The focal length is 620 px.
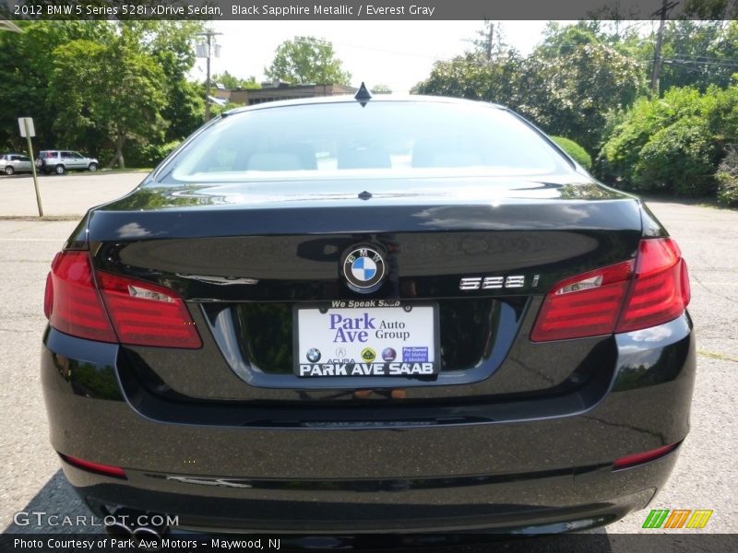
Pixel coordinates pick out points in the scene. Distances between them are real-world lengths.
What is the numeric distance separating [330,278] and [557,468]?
2.35 feet

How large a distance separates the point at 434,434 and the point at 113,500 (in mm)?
840

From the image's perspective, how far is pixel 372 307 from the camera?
4.91ft

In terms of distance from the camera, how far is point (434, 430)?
4.85 feet

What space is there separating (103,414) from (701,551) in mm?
1928

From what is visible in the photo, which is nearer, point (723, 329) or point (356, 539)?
point (356, 539)

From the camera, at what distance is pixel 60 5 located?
36812mm

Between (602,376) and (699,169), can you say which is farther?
(699,169)

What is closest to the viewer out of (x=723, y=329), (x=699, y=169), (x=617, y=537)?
(x=617, y=537)

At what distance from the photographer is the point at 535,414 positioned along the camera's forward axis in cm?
151

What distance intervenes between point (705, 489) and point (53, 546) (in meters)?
2.43

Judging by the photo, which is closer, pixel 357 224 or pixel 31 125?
pixel 357 224

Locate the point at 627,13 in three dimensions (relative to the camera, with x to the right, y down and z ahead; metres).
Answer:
(24.52, -24.96, 59.19)

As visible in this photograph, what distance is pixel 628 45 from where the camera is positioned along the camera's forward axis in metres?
69.5

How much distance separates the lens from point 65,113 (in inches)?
1692

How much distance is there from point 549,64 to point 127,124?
29.1m

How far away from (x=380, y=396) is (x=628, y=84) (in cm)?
3153

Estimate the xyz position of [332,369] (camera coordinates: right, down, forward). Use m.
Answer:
(-0.09, 0.23, 1.53)

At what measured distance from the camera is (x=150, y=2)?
137ft

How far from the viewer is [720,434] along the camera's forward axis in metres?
2.96

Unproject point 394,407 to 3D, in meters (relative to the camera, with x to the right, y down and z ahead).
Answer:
(0.06, 0.32, 1.52)

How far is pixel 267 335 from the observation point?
1.52m

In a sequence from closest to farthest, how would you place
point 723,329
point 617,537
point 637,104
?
1. point 617,537
2. point 723,329
3. point 637,104
